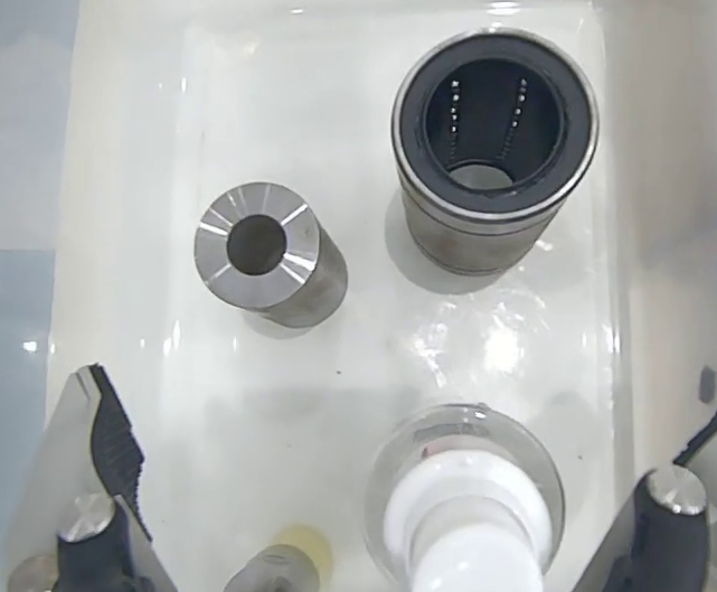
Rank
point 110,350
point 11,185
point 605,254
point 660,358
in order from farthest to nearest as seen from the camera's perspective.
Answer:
point 110,350 > point 605,254 > point 660,358 > point 11,185

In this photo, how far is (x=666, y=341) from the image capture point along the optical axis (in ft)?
0.540

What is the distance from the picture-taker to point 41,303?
6.07 inches

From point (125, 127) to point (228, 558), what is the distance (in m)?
0.176

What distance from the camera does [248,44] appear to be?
22.8cm

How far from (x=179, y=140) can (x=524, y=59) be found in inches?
5.73

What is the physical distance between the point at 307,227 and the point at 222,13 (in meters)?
0.126

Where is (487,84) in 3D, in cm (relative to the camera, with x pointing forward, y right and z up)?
(14.7, 3.4, 5.8)

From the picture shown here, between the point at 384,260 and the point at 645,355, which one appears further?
the point at 384,260

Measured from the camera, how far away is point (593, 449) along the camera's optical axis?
0.182 m

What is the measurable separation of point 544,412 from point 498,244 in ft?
0.237

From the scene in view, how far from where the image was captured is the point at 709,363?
5.21 inches

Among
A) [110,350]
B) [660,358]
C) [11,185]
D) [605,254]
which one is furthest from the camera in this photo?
[110,350]

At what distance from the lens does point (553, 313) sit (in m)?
0.192

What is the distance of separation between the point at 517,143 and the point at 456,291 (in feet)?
0.187

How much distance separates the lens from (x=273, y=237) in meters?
0.164

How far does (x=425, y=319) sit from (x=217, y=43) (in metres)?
0.143

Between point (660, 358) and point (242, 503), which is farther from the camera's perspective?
point (242, 503)

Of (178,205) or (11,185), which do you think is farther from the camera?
(178,205)

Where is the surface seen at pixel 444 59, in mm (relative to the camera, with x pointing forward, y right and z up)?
(139, 22, 61)

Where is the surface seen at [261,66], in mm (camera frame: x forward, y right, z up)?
(225, -40, 93)

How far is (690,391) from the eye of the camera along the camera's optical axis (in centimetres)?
14.4

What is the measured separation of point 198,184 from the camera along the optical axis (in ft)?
0.725
